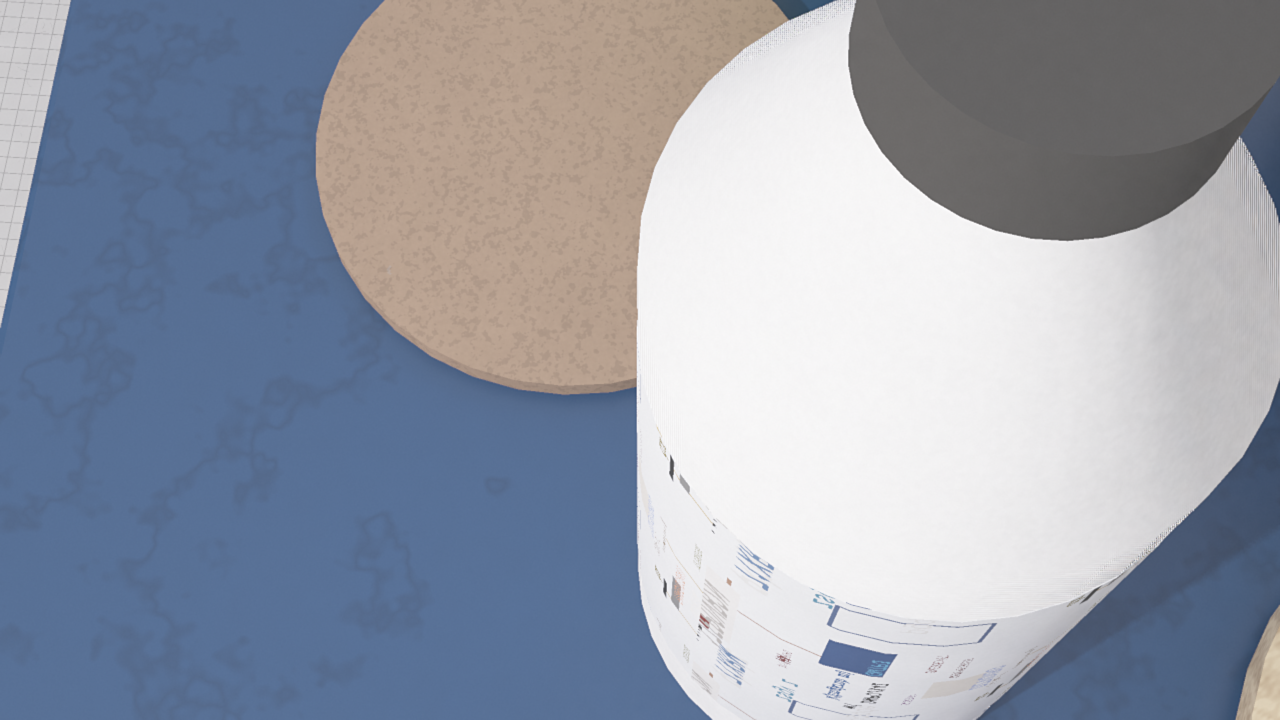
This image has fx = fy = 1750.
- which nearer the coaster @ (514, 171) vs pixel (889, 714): pixel (889, 714)
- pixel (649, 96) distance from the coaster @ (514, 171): 2.7 cm
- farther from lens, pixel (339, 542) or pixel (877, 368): pixel (339, 542)
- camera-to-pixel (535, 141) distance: 29.4 cm
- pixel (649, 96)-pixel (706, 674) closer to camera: pixel (706, 674)
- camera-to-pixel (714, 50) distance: 30.0 cm
